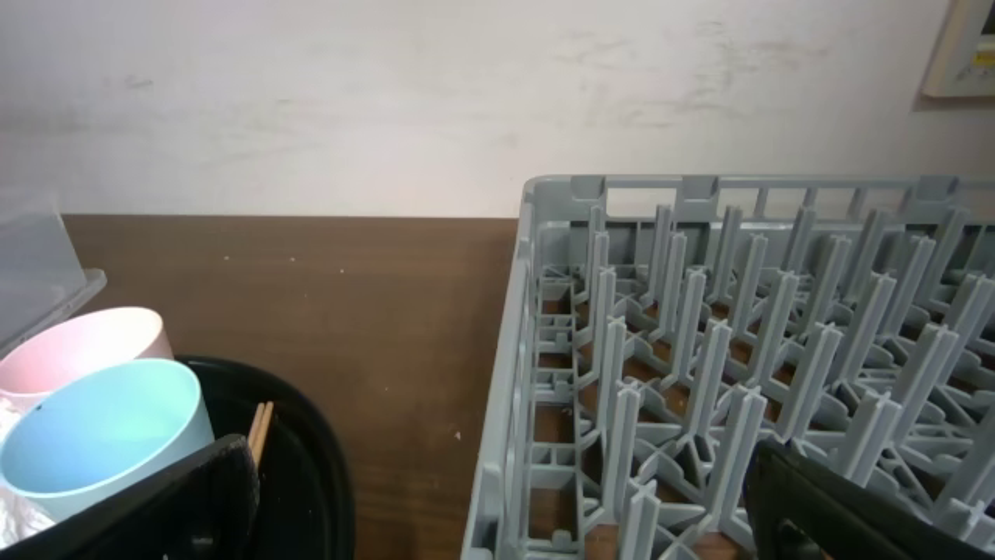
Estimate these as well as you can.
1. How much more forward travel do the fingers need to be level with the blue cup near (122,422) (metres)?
0.128 m
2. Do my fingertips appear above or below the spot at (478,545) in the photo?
above
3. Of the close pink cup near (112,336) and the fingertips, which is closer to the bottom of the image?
the fingertips
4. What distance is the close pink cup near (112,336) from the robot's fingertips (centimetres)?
31.2 cm
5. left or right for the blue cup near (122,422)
left
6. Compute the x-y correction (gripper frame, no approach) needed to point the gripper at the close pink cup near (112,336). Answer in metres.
left by 0.233 m, down by 0.087 m
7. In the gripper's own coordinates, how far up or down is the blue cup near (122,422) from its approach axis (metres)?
down by 0.101 m
